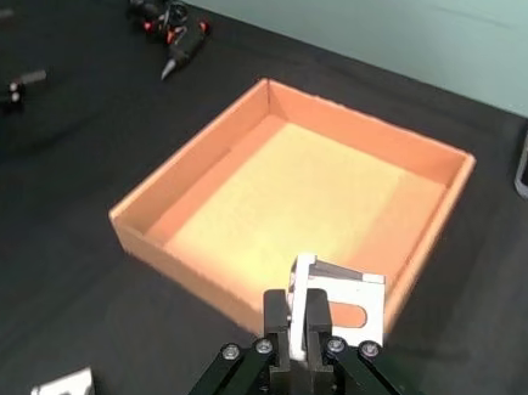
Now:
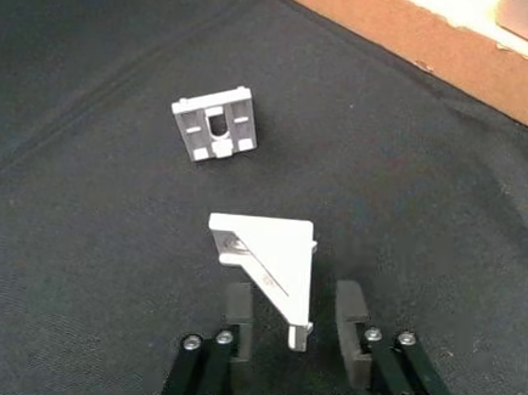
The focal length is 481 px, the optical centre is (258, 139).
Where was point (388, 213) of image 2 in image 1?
out of view
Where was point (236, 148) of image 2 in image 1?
out of view
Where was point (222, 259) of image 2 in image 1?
out of view
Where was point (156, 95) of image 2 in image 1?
[11, 382]
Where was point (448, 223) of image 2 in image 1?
out of view
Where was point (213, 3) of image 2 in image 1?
[72, 268]
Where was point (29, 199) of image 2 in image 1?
out of view
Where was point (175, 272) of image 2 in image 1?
out of view
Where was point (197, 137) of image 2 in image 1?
out of view
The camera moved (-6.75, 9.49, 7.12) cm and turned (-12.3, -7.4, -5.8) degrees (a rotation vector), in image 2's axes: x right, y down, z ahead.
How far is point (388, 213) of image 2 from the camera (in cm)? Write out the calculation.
In image 1: out of view, so can't triangulate
Depth by eye ≈ 21.8 cm
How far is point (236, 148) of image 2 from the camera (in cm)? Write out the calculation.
In image 1: out of view, so can't triangulate
Depth by eye ≈ 23.8 cm
